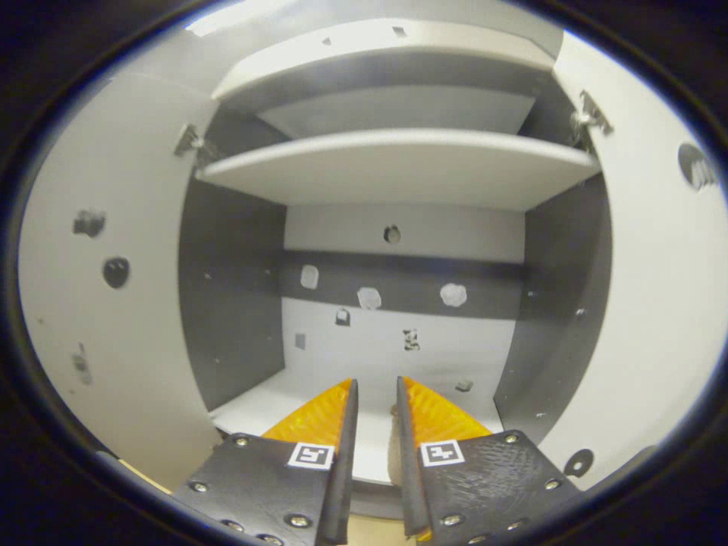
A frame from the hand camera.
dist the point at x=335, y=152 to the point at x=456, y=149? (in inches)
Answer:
4.5
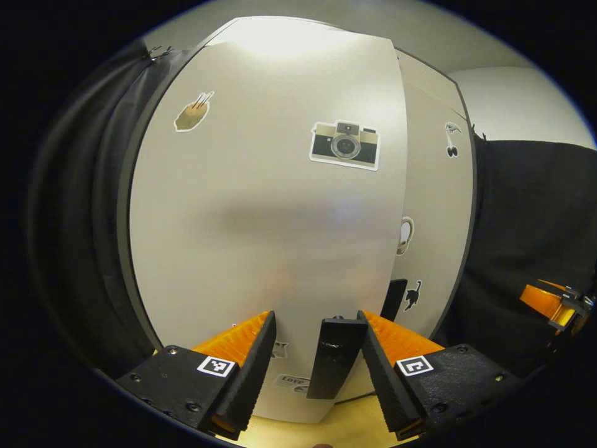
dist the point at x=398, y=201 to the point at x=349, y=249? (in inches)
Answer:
2.2
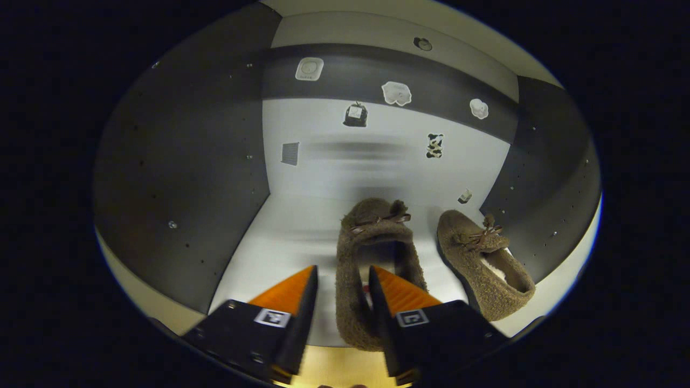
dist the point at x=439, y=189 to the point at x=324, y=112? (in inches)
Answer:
10.3
